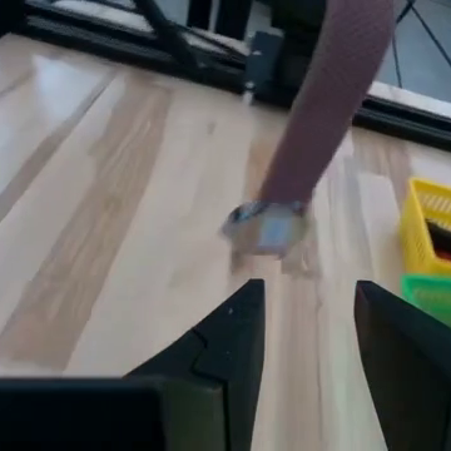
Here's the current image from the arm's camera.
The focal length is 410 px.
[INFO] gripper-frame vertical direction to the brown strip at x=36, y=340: down
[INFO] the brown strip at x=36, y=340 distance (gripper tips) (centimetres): 22
